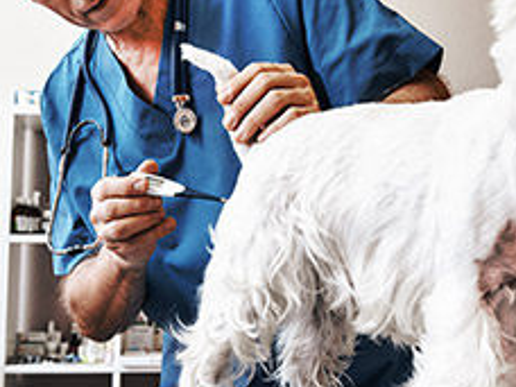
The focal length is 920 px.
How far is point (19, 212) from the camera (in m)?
3.148
